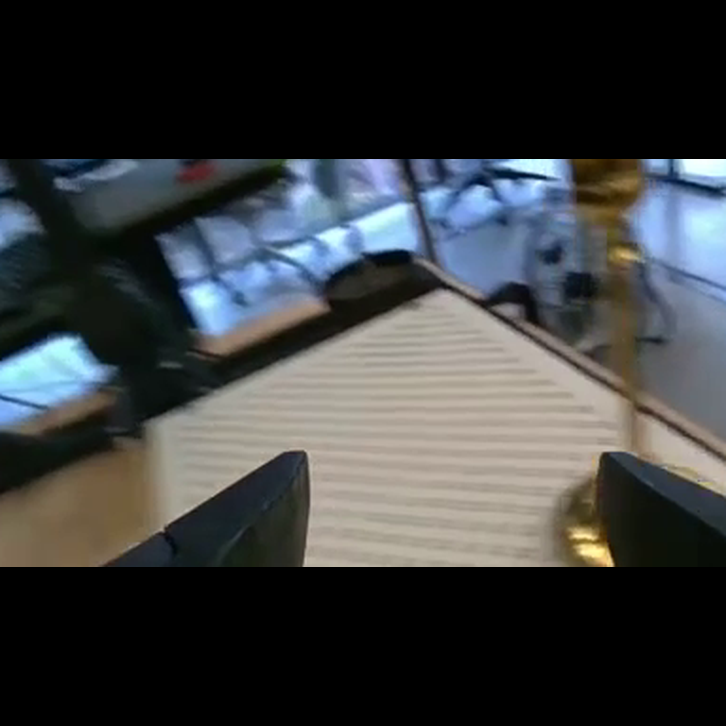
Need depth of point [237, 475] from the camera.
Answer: I'd estimate 34.1 centimetres.
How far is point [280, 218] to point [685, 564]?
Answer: 362.1 centimetres or so.
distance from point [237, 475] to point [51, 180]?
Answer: approx 42.5 centimetres
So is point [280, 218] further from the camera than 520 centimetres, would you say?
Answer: no
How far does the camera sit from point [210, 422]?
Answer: I'd estimate 39.8 centimetres.
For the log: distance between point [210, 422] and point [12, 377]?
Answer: They're about 87.6 centimetres apart.
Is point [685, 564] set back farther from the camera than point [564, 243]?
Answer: no
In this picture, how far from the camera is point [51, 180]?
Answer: Estimated at 61.0 centimetres.
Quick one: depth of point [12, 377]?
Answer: Roughly 110.8 centimetres from the viewpoint.
